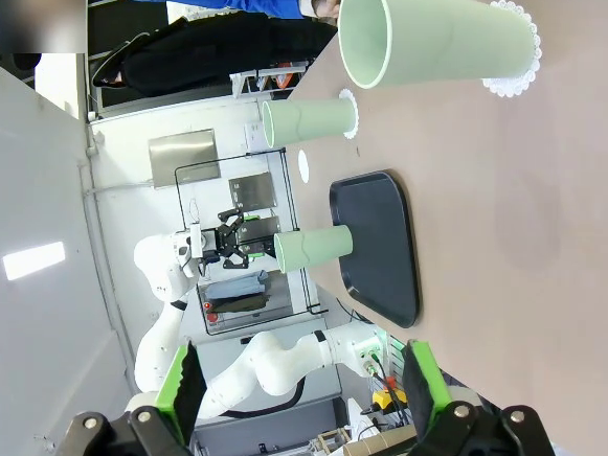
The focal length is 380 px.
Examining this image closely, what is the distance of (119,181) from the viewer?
4.144 m

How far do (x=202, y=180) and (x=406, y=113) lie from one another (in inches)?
159.52

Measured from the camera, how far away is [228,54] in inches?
87.37

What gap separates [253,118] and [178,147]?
969 millimetres

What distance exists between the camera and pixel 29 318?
7.272 ft

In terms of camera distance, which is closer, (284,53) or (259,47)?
(259,47)

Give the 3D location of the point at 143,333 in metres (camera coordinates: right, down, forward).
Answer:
(-1.945, 1.263, 4.208)

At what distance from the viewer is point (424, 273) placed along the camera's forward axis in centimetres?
54.7

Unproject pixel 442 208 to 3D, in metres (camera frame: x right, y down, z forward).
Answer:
(0.179, -0.026, 0.471)

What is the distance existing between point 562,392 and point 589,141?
0.240 meters

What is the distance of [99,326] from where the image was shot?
346.8cm

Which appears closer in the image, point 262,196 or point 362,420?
point 362,420

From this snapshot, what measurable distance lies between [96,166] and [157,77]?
243.1cm

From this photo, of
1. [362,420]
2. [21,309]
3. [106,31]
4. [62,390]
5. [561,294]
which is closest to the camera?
[561,294]

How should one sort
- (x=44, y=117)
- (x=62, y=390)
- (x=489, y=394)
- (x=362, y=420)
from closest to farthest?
(x=489, y=394) → (x=362, y=420) → (x=62, y=390) → (x=44, y=117)

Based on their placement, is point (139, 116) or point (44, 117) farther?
point (139, 116)

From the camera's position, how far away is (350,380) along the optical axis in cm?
415.8

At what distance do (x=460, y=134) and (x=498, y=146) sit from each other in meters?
0.061

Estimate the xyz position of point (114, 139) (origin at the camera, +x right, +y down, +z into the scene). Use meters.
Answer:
(-2.286, -1.095, 4.137)

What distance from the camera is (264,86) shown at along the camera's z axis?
3.512m

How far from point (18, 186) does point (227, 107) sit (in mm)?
2656

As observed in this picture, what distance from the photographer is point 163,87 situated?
235.5cm

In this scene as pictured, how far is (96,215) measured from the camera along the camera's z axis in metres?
3.944
